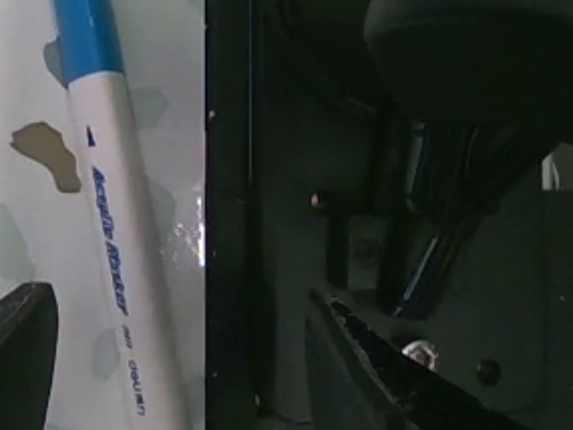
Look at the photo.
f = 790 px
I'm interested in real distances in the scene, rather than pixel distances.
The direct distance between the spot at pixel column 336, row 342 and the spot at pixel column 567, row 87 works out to 6 centimetres.
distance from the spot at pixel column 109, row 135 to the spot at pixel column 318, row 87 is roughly 5 centimetres
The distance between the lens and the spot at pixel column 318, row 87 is 18 centimetres.
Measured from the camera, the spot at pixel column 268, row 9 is 18 centimetres away.
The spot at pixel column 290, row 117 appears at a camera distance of 18 centimetres.
